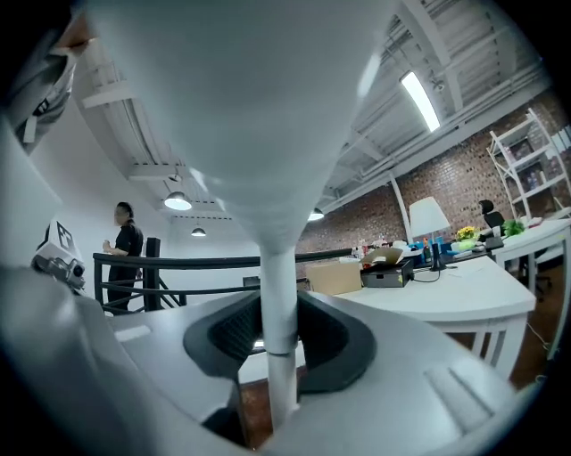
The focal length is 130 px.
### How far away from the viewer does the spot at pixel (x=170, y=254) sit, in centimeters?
445.3 cm or so.

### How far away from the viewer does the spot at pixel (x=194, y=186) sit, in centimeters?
331.1 cm or so.

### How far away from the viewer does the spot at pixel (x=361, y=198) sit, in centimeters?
338.7 cm or so.

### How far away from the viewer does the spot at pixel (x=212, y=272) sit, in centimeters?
496.4 cm or so.

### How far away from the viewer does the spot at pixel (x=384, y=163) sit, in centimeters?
234.6 cm or so.

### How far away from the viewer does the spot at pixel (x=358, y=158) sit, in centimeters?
274.8 cm or so.

